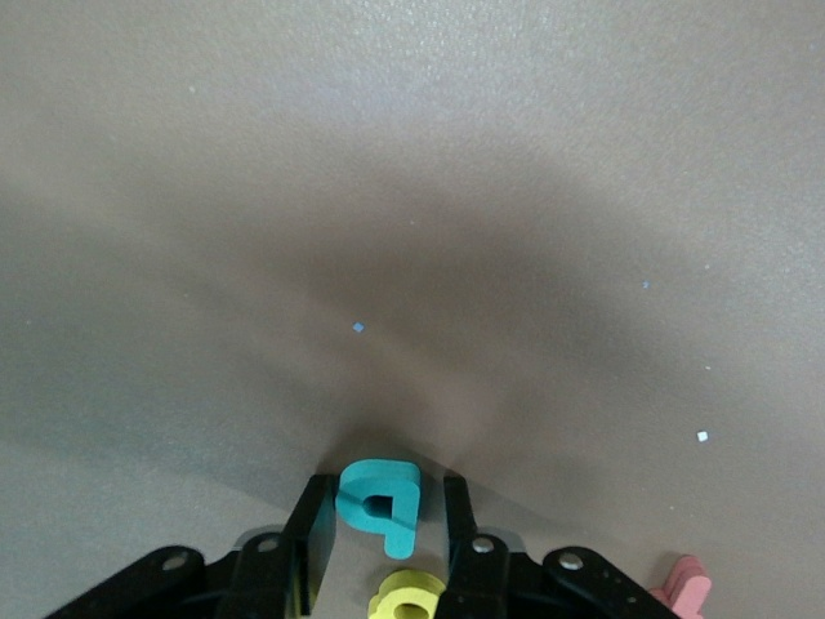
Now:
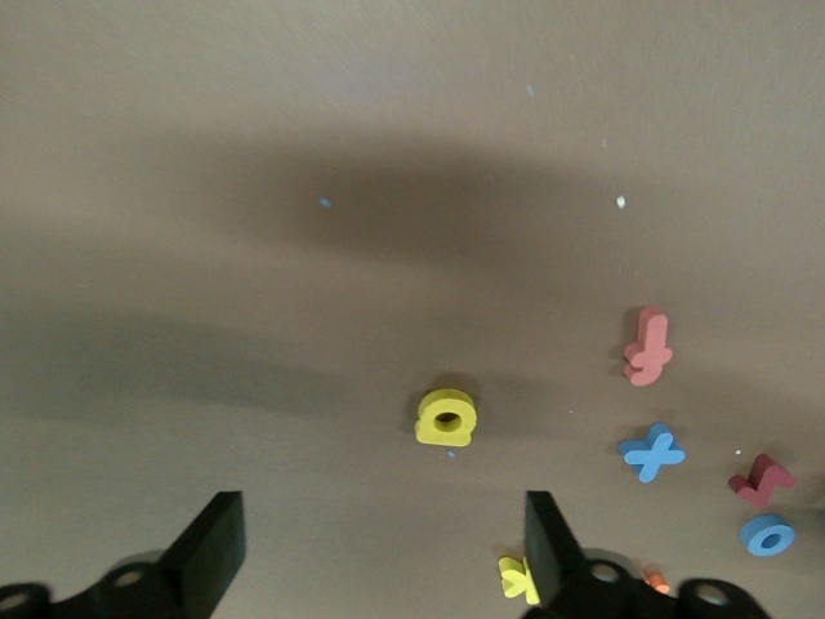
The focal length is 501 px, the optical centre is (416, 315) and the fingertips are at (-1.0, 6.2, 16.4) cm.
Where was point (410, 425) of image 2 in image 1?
[365, 597]
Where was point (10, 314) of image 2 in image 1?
out of view
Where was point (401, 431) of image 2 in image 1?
[352, 600]
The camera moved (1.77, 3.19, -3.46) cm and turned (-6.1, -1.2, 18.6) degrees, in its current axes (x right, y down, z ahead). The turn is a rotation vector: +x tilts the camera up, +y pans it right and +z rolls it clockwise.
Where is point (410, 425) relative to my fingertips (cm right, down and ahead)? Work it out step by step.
In image 1: (365, 597)
Lens distortion: small
Without the rotation = (365, 597) rotated by (6.1, 1.2, -18.6) degrees = (457, 531)
Disparity in y = 531 - 425 = 106 px
Pixels from centre = 531 - 315 = 216 px
Depth = (focal length * move down - pixels from centre * move ahead) / disparity = (501 * 3.19 - 216 * (-3.46)) / 106 = (1598.19 - (-747.36)) / 106 = 2345.55 / 106 = 22.1 cm
Right of the camera = (x - centre x) * depth / focal length = (410 - 416) * 22.1 / 501 = -0.3 cm
Down from the camera = (y - centre y) * depth / focal length = (425 - 315) * 22.1 / 501 = 4.9 cm
Offset = (right, down, depth) - fingertips = (-0.3, 4.9, 22.1) - (-1.0, 6.2, 16.4) = (0.7, -1.3, 5.7) cm
If I closed now, would that point be between the fingertips? no
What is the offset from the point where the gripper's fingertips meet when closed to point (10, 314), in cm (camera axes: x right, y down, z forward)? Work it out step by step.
In image 1: out of view, so can't triangulate
Depth by eye: about 17.8 cm
Right of the camera: about -14.6 cm
Down from the camera: about 0.0 cm
Offset = (right, down, depth) - fingertips = (-14.6, 0.0, 17.8) - (-1.0, 6.2, 16.4) = (-13.6, -6.2, 1.4) cm
If I closed now, would that point be between the fingertips? no
